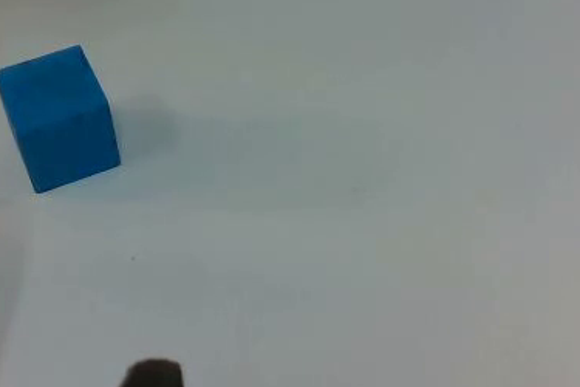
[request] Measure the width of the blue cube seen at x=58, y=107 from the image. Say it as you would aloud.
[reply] forty-nine millimetres
